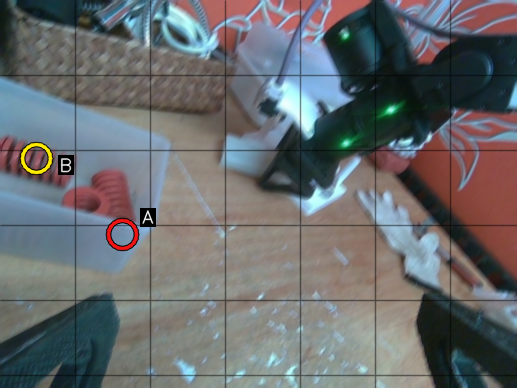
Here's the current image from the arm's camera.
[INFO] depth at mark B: 25.0 centimeters
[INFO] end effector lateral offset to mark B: left: 18.5 centimeters
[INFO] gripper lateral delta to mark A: left: 9.6 centimeters
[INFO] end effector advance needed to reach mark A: 10.5 centimeters
